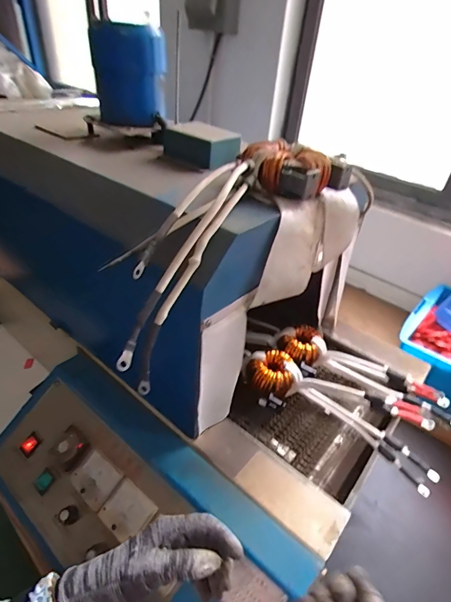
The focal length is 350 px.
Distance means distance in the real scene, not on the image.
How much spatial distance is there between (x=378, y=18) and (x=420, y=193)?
67.7 cm

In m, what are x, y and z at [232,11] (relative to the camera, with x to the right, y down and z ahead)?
(0.030, -1.024, 1.278)

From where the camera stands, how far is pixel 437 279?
1125 mm

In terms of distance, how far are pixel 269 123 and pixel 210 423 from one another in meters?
1.318

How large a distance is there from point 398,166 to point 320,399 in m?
1.274

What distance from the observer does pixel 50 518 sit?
1.576 ft

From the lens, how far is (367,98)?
1382mm

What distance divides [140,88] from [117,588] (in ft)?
2.258

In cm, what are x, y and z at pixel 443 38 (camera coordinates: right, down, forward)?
(80.3, -96.1, 128.8)

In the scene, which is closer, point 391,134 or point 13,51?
point 391,134

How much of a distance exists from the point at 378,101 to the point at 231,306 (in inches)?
54.75

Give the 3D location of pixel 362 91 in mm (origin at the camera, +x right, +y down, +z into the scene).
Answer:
(536, -813, 1374)

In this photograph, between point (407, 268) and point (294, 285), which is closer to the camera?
point (294, 285)

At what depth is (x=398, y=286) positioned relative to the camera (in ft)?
3.993

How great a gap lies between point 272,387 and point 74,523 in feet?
1.121

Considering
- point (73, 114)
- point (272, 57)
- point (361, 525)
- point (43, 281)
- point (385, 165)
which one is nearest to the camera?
point (361, 525)

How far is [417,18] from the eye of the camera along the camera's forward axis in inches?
49.97

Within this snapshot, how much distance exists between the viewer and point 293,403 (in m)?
0.600

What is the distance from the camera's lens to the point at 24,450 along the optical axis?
540 millimetres

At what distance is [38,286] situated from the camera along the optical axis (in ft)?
3.497

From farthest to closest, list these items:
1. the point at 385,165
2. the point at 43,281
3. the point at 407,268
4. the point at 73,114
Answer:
the point at 385,165 → the point at 407,268 → the point at 43,281 → the point at 73,114

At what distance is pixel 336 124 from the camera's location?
1.418m

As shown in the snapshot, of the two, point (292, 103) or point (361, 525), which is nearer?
point (361, 525)
